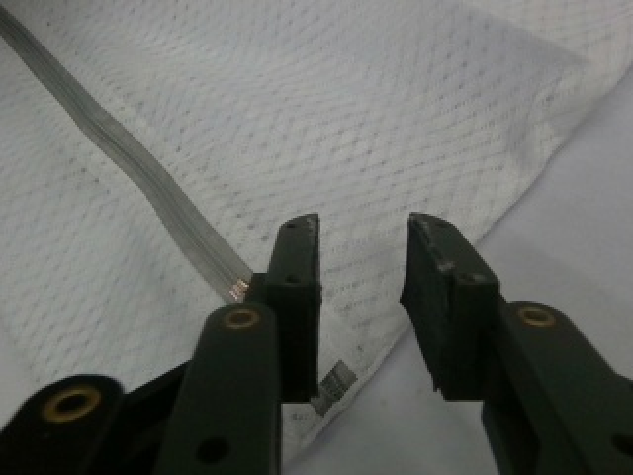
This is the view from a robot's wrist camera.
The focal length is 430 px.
### Report the depth value at the point at (x=323, y=143). [inches]
About 6.4 inches

### Find the depth of the small label @ (x=337, y=382). [inches]
About 4.9 inches

### What's the camera's distance to the point at (x=137, y=291)? [inches]
About 6.2 inches

### How long would a straight line from the small label @ (x=337, y=382) to the point at (x=137, y=291) be? [inches]
About 3.2 inches

### which of the point at (x=6, y=331) and the point at (x=386, y=386) does the camera see from farther away
The point at (x=6, y=331)

### Has the point at (x=210, y=454) got more than 1 inch of space between it and the camera? Answer yes or no.
Yes

### What depth would a depth sensor at the camera report for the point at (x=141, y=371)? [inches]
About 5.1 inches

### So how far away from us is the point at (x=442, y=436) in this picture? [inches]
About 4.5 inches

